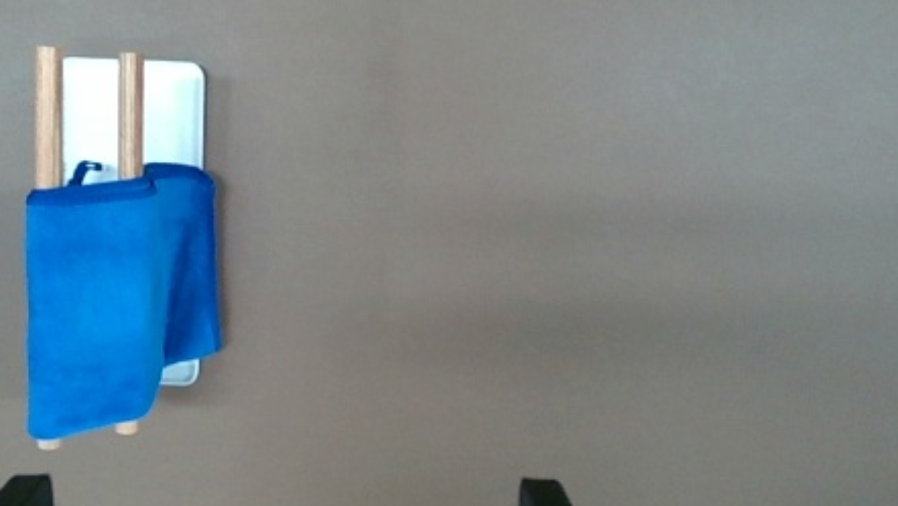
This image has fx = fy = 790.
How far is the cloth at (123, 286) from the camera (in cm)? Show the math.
Actual size ≈ 15.1 cm
Opposite edges: (122, 182), (125, 422)
Size in the image = √((125 − 122)² + (422 − 182)²) = 240 px
Distance from the camera = focal length × actual size / size in the image = 790 × 15.1 / 240 = 49.7 cm
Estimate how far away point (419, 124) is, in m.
0.584
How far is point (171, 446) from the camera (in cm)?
61.1
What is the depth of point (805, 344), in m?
0.611
